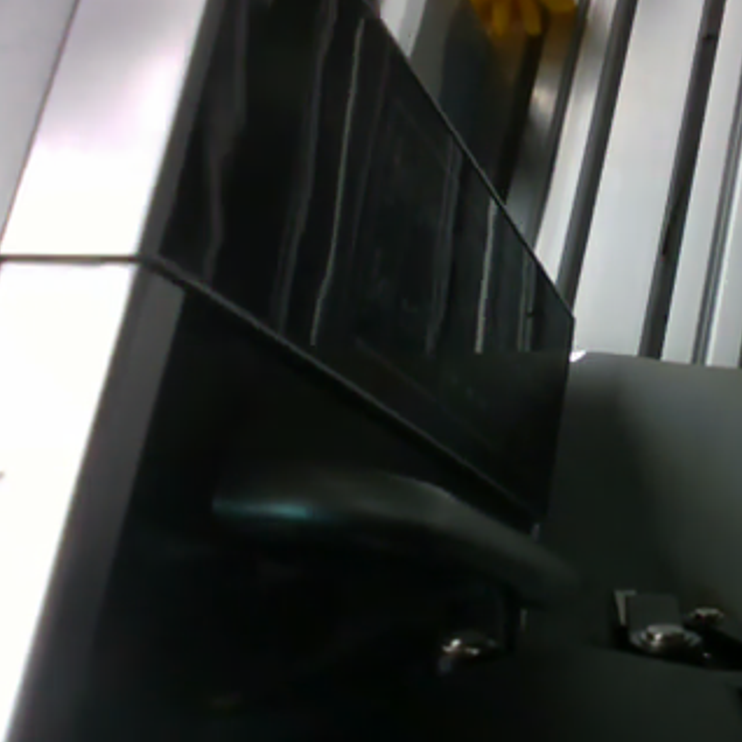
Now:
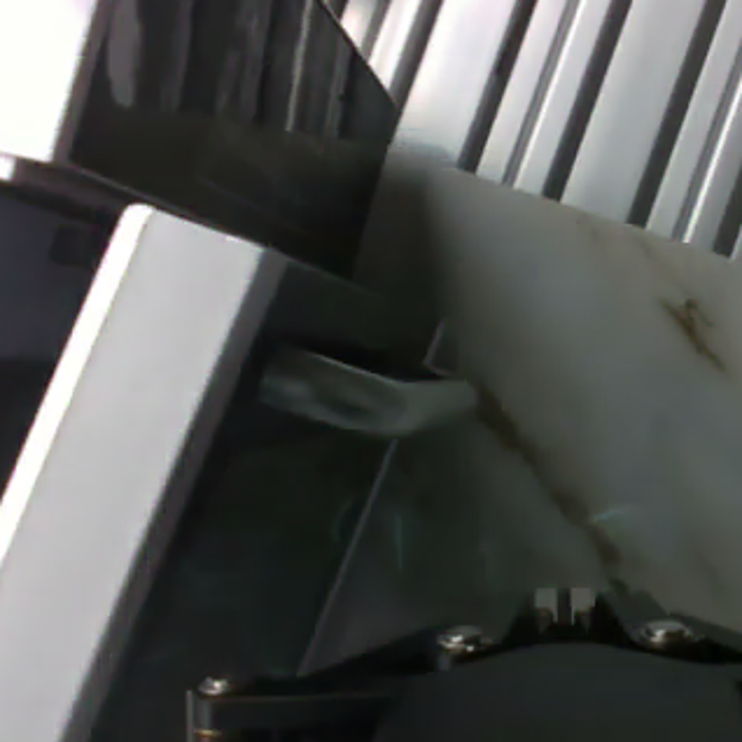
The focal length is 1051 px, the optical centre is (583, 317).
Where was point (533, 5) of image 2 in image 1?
[689, 178]
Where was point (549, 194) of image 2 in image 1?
out of view
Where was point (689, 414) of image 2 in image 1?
out of view
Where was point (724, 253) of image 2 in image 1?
out of view
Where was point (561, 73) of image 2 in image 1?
[733, 236]
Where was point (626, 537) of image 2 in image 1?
out of view
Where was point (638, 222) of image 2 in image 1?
out of view
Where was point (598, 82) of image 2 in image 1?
out of view
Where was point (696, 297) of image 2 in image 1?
out of view
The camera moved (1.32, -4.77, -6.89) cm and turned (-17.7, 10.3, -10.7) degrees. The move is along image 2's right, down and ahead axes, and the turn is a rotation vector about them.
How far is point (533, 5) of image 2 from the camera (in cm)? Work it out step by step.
Same point in image 1: (689, 178)
Lens distortion: small
Corrected for the turn = (689, 178) rotated by (17.7, -10.3, 10.7) degrees = (559, -169)
Shift in y = -169 - 5 = -174 px
Pixels from centre = -169 - 317 = -486 px
Depth = (focal length * move down - pixels from centre * move ahead) / shift = (1051 * (-4.77) - (-486) * (-6.89)) / (-174) = (-5013.27 - 3348.54) / (-174) = -8361.81 / (-174) = 48.1 cm
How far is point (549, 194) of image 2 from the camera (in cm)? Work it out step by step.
Same point in image 1: out of view, so can't triangulate
Depth: about 46.8 cm
